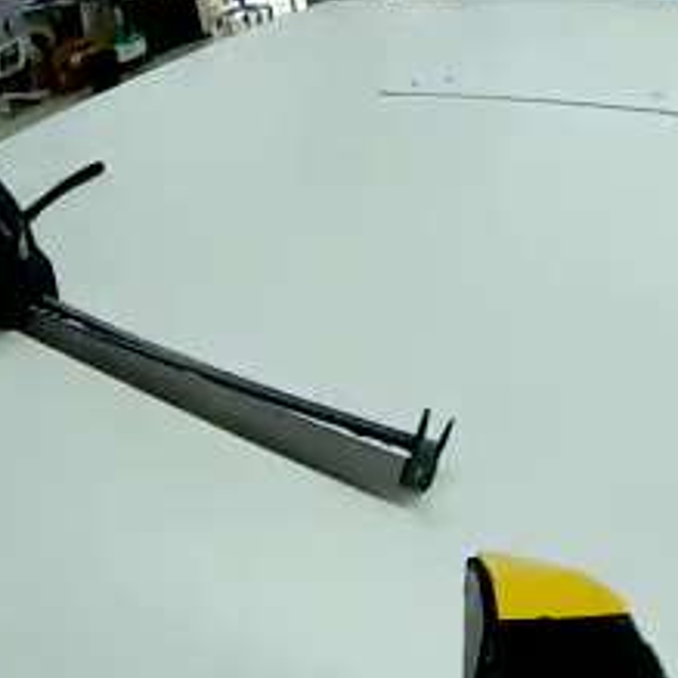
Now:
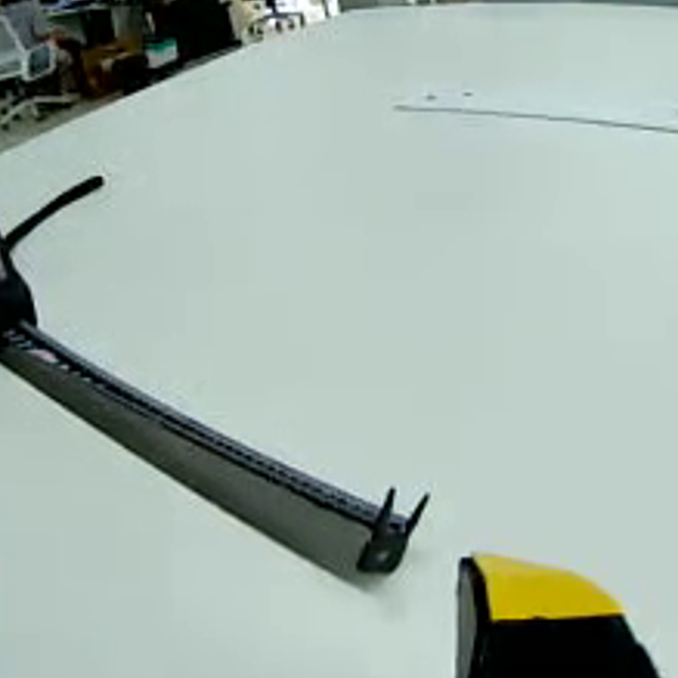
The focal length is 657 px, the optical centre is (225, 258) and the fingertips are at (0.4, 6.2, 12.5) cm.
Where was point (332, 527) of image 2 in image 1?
[369, 454]
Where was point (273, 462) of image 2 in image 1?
[309, 403]
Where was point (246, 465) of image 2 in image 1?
[285, 406]
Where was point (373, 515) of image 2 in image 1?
[408, 438]
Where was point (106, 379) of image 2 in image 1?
[136, 342]
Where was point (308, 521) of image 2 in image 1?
[345, 449]
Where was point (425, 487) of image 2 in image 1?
[452, 414]
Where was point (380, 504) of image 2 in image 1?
[414, 430]
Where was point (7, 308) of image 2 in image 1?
[31, 283]
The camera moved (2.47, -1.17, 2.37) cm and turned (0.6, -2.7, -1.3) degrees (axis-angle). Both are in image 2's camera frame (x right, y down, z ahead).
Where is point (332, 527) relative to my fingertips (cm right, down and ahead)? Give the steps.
Match in image 1: (369, 454)
Lens distortion: noticeable, but triangulation still works here
Corrected for the turn = (369, 454) rotated by (-0.6, 2.7, 1.3) degrees = (398, 467)
Disparity in x = 398 − 332 = 66 px
Pixels from centre = 398 − 225 = 173 px
Depth = (focal length × move right − pixels from centre × move ahead) ÷ disparity = (657 × 2.47 − 173 × 2.37) ÷ 66 = (1622.79 − 410.01) ÷ 66 = 1212.78 ÷ 66 = 18.4 cm
Right of the camera ≈ 3.2 cm
Down from the camera ≈ 8.1 cm
From the fingertips = (right, down, depth) − fingertips = (3.2, 8.1, 18.4) − (0.4, 6.2, 12.5) = (2.8, 1.9, 5.9) cm
Between the fingers? no
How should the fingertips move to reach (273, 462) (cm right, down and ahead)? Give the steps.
Match in image 1: (309, 403)
Lens distortion: small
Corrected for the turn = (309, 403) rotated by (-0.6, 2.7, 1.3) degrees = (337, 414)
Disparity in x = 337 − 273 = 64 px
Pixels from centre = 337 − 225 = 112 px
Depth = (focal length × move right − pixels from centre × move ahead) ÷ disparity = (657 × 2.47 − 112 × 2.37) ÷ 64 = (1622.79 − 265.44) ÷ 64 = 1357.35 ÷ 64 = 21.2 cm
Right of the camera ≈ 1.6 cm
Down from the camera ≈ 6.8 cm
From the fingertips = (right, down, depth) − fingertips = (1.6, 6.8, 21.2) − (0.4, 6.2, 12.5) = (1.2, 0.6, 8.7) cm
Between the fingers? no
